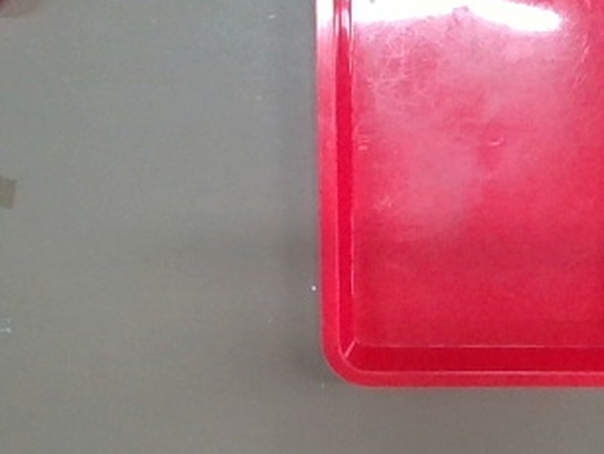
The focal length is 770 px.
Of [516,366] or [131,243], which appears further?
[131,243]

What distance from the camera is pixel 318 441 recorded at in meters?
0.639

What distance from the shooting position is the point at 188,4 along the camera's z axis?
1.930ft

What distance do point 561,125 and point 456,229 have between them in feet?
0.370

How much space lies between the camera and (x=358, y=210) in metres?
0.601

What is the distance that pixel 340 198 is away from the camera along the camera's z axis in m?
0.578

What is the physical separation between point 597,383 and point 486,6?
301 millimetres

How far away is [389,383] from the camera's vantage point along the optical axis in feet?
1.935

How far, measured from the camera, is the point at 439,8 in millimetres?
566

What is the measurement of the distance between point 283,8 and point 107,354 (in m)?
0.311

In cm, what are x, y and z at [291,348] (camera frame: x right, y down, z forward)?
(-0.8, 10.0, 62.7)

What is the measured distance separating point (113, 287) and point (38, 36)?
199 mm

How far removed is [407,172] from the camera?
1.941 feet

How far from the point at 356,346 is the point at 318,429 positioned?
8.4 centimetres

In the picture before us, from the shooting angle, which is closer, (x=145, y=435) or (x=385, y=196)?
(x=385, y=196)

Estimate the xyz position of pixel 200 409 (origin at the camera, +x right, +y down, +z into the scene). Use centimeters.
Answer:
(-8.4, 15.4, 64.6)

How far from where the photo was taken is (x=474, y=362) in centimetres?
59.7

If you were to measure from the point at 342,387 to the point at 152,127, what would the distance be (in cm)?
25.6

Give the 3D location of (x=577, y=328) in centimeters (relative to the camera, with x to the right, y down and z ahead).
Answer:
(22.3, 8.2, 59.7)

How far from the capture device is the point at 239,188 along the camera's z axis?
23.97 inches
